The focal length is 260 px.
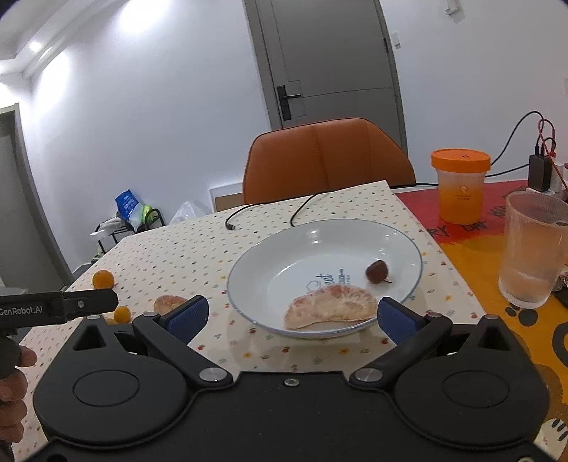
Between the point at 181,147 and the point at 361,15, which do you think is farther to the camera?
the point at 181,147

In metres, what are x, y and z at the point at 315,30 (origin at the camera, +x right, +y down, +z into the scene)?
(0.148, -1.315, 1.327)

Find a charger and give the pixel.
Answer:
(541, 172)

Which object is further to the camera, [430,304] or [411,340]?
[430,304]

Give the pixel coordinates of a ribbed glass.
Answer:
(533,249)

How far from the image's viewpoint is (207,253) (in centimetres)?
43.4

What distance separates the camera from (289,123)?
5.278 ft

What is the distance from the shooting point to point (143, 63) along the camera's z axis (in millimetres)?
1402

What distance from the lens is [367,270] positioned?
0.873ft

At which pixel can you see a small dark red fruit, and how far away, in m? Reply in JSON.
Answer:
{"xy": [377, 272], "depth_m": 0.260}

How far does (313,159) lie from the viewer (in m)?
0.718

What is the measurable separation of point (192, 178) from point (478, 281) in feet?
6.090

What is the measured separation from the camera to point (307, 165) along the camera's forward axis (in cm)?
71.0

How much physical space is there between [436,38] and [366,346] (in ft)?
4.240

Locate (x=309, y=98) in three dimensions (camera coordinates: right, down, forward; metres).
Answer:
(0.111, -0.873, 1.533)

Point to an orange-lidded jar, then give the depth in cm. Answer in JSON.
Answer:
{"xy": [460, 185], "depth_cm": 33.0}

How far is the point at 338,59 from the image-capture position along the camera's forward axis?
1.409 metres

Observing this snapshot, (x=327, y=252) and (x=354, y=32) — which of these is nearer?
(x=327, y=252)

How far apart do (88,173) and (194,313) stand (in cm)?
246.7

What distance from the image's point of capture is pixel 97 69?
1378 millimetres

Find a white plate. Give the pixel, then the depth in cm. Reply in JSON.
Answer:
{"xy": [270, 256], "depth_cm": 33.6}

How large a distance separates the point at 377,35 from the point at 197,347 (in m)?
1.895

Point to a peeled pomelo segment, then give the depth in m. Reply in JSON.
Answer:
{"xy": [330, 307], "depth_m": 0.234}
